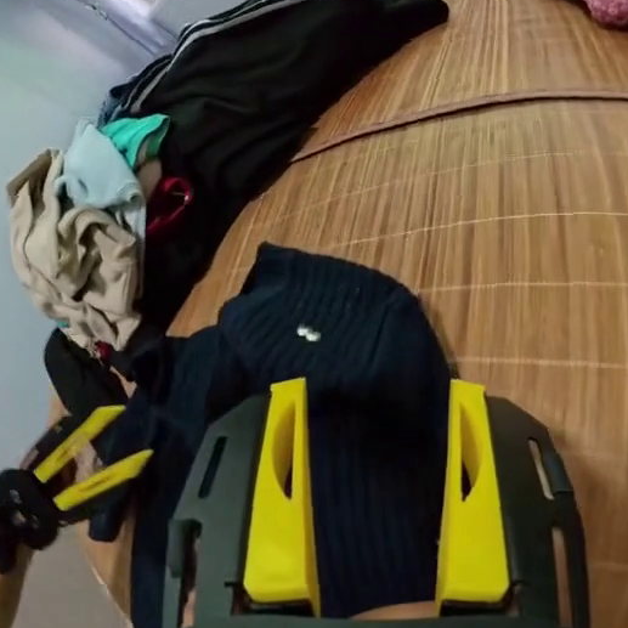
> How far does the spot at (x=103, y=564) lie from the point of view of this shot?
About 502 millimetres from the camera.
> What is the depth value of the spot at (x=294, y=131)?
Maybe 520 millimetres.
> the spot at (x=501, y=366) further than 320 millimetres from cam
No
